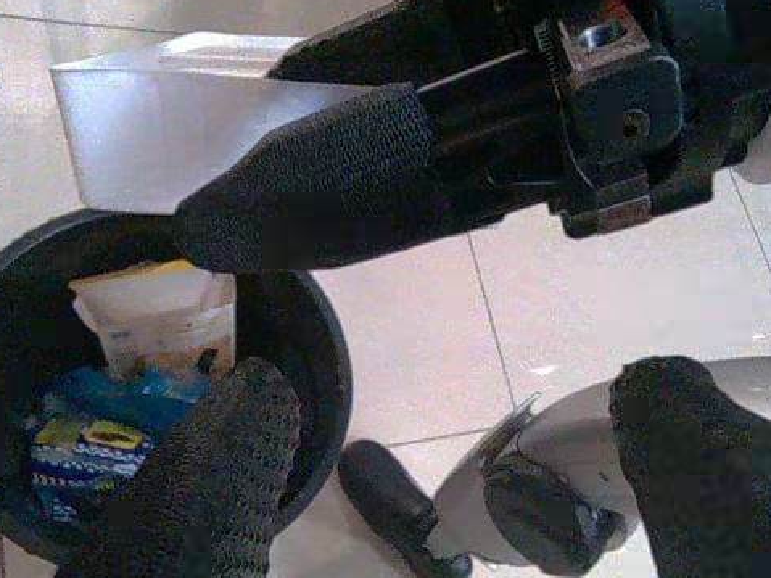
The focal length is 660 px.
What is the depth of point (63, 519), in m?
0.47
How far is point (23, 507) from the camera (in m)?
0.42
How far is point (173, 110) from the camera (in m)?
0.13
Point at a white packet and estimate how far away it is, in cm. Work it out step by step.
Location: (160, 322)
Opposite edges: (88, 324), (234, 309)
Span in pixels = √((234 - 88)² + (324 - 309)²) = 147 px
Physical span ≈ 10.8 cm
Depth = focal length × physical span / span in pixels = 660 × 10.8 / 147 = 48.5 cm
